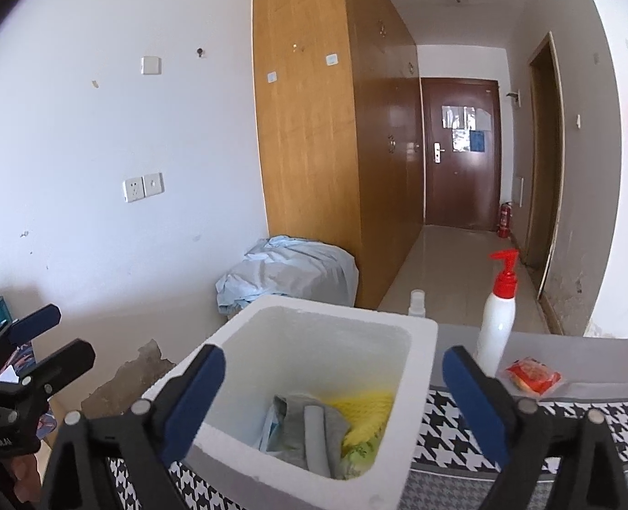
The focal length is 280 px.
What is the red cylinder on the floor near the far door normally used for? It is a fire extinguisher, used for putting out small fires.
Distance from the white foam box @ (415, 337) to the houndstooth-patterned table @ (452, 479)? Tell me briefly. About 18.0 cm apart.
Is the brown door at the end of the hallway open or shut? Shut
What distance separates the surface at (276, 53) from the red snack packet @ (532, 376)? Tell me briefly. roughly 168.5 cm
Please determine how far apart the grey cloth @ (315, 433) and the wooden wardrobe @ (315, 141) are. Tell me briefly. Roughly 135.2 cm.
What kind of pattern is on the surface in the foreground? The surface has a black and white houndstooth pattern.
